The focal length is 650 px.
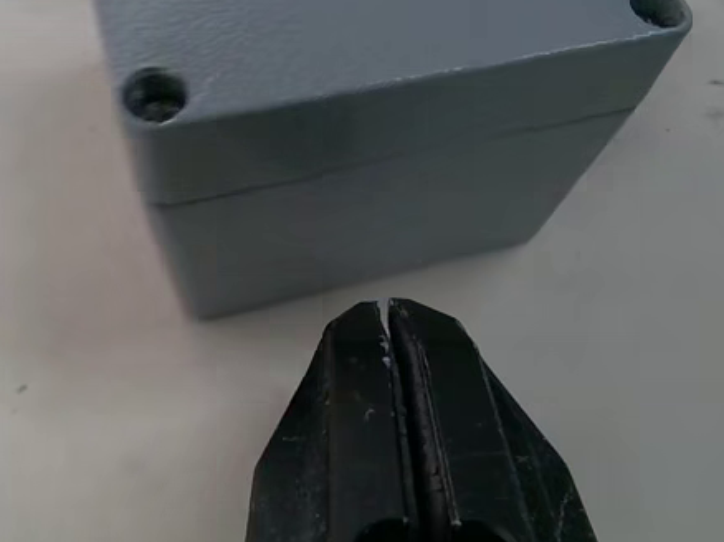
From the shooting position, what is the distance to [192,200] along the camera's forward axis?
0.087 m

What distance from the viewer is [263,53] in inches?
3.07

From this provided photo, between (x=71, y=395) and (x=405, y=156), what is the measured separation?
0.070 m

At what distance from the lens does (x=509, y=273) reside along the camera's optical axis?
131 mm

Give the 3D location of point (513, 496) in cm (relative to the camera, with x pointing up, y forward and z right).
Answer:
(-2.1, 6.0, 1.4)

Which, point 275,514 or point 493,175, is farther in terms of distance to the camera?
point 493,175

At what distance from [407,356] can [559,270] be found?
6.4 centimetres

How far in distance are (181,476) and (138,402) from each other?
0.59 inches

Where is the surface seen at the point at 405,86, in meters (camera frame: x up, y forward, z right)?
(0.022, 0.079, 0.005)

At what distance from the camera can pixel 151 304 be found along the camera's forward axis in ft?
0.388

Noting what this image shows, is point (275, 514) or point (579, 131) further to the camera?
point (579, 131)

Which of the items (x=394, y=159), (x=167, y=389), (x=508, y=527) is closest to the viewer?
(x=508, y=527)

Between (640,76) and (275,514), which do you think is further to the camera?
(640,76)

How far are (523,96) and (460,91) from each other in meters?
0.011

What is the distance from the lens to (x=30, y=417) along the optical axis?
4.20 inches

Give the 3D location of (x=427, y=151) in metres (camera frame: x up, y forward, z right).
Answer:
(0.017, 0.093, 0.009)

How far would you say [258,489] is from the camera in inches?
2.47

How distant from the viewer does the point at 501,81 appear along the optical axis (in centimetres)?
8.4

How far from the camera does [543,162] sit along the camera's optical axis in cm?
10.6

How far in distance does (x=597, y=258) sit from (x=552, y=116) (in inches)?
1.89

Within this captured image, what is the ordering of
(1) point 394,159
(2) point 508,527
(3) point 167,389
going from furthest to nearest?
1. (3) point 167,389
2. (1) point 394,159
3. (2) point 508,527

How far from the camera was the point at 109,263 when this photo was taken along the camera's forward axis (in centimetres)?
12.1

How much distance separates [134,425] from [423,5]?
0.080 meters
